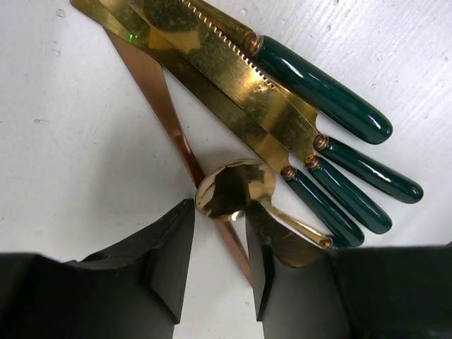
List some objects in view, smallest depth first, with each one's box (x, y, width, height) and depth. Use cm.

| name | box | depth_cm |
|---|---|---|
| green handled gold knife | [146, 0, 247, 144] | 10.8 |
| gold spoon | [195, 159, 138, 90] | 13.6 |

